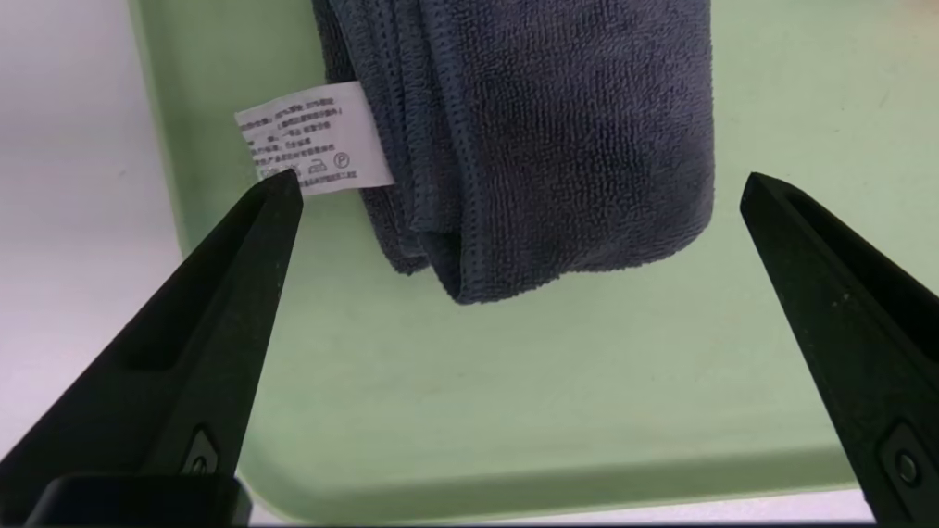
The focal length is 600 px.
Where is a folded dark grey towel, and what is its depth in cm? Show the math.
Location: (557, 82)
Endpoints: (362, 87), (711, 79)
Size in the image = √((711 − 362)² + (87 − 79)²) = 349 px
True size ≈ 8.0 cm
Depth = focal length × true size / size in the image = 600 × 8.0 / 349 = 13.8 cm
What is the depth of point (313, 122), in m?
0.14
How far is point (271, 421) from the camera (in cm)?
19.5
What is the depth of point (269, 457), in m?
0.20
